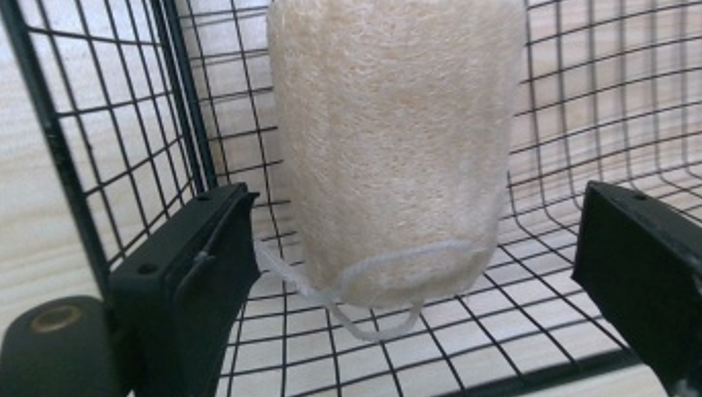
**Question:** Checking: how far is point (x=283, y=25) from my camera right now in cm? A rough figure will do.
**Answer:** 10 centimeters.

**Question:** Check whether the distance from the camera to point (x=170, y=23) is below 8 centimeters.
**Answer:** No.

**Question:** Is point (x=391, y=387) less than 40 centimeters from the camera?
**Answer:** Yes.

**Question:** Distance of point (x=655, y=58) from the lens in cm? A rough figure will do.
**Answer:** 17 centimeters.

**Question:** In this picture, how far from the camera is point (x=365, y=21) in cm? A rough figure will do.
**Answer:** 9 centimeters.

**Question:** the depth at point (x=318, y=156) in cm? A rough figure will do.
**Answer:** 10 centimeters.

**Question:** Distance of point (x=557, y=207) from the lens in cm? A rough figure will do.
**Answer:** 18 centimeters.

